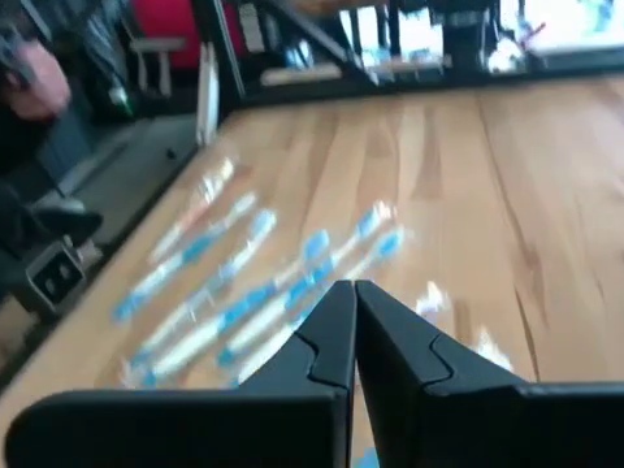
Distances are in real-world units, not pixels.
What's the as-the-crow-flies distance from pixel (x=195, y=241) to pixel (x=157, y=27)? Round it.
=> 1.95 m
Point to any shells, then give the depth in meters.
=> The camera can't see the shells from here.
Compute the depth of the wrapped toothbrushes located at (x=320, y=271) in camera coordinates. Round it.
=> 0.35 m
